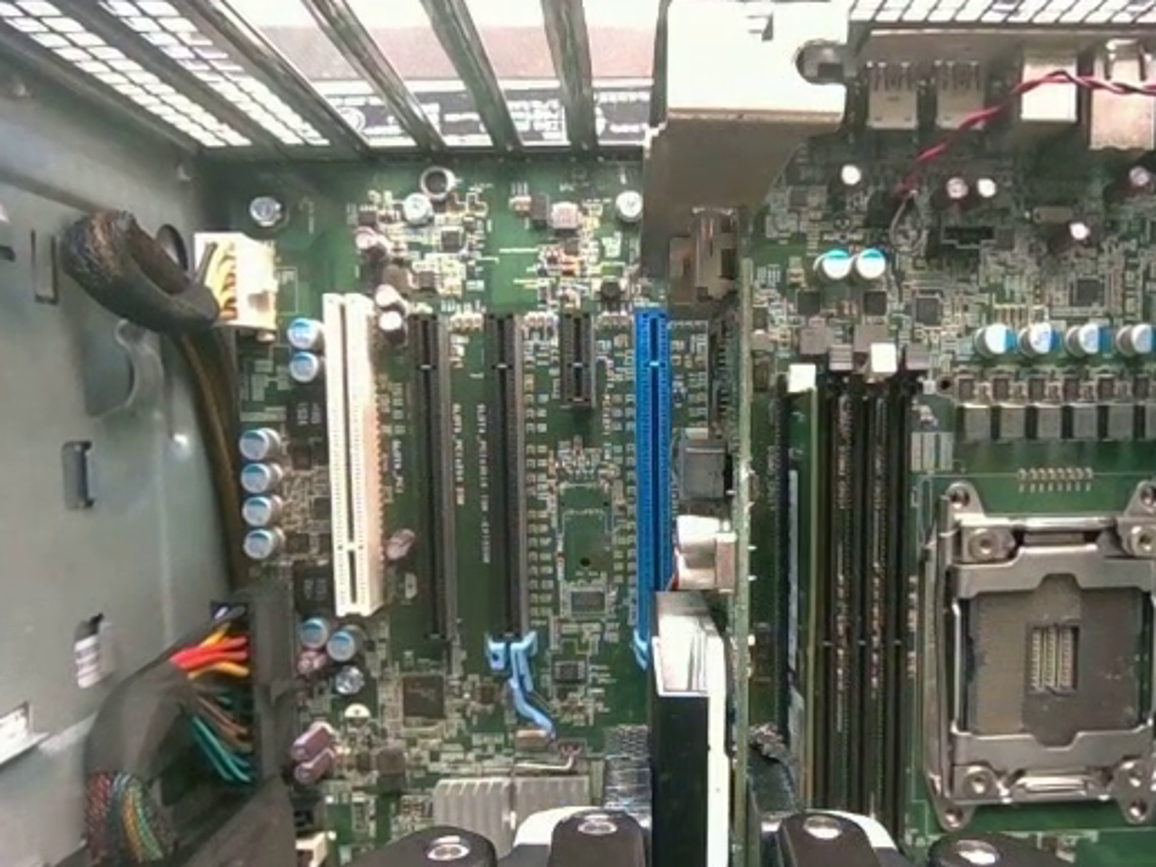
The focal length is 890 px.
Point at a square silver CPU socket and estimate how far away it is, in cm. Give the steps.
Pixel: (1051, 653)
Opposite edges: (1052, 516), (1052, 800)
Size in pixels = 800 - 516 = 284 px
Actual size ~ 8.4 cm
Distance = focal length * actual size / size in pixels = 890 * 8.4 / 284 = 26.3 cm
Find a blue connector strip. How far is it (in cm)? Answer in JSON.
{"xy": [650, 476], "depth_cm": 24.4}
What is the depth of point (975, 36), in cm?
21.1
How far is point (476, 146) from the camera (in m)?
0.233
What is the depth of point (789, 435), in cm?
24.2
